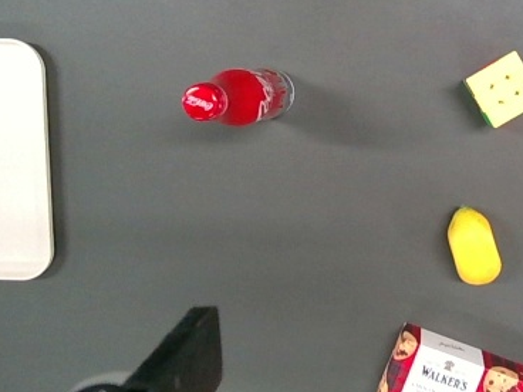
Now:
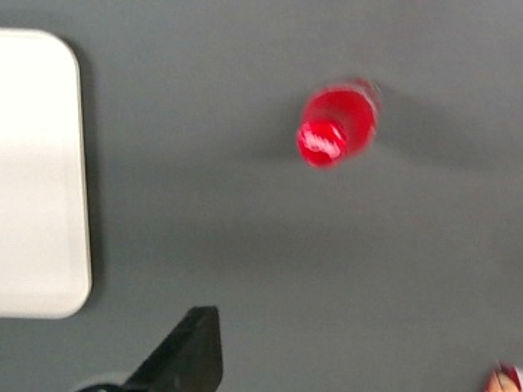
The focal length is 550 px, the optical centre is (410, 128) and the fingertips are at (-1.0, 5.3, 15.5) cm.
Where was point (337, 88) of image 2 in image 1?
[255, 79]
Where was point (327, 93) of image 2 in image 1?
[247, 83]
